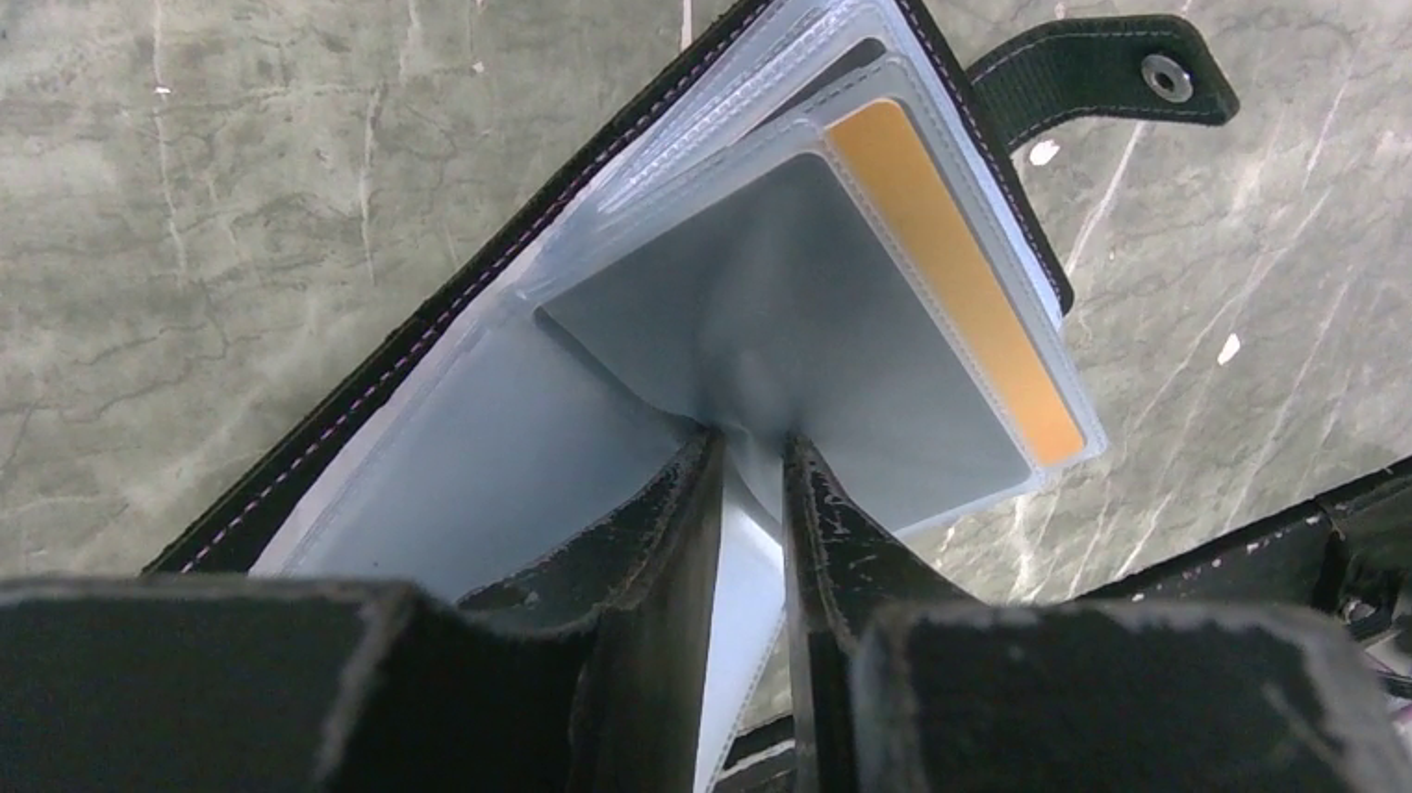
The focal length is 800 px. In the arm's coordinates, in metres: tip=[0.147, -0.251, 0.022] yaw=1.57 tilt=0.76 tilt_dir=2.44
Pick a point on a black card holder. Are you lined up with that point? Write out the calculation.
Black card holder: pixel (1131, 69)
Spot straight below the gripper: (751, 447)
Offset right in the image ≈ 0.060 m
Offset up in the image ≈ 0.068 m
Image right, in the arm's axes = (cos(yaw), sin(yaw)) = (cos(1.57), sin(1.57)) = (0.001, 1.000)
Image up, in the arm's axes = (-sin(yaw), cos(yaw)) = (-1.000, 0.001)
Move = offset right × image right + offset up × image up = 0.060 × (0.001, 1.000) + 0.068 × (-1.000, 0.001) = (-0.068, 0.060) m
New position = tip + move = (0.147, -0.251) + (-0.068, 0.060) = (0.079, -0.191) m
Length of the move = √((-0.068)² + 0.060²) = 0.091 m
Lined up (within 0.02 m)? 0.091 ≥ 0.02, so no
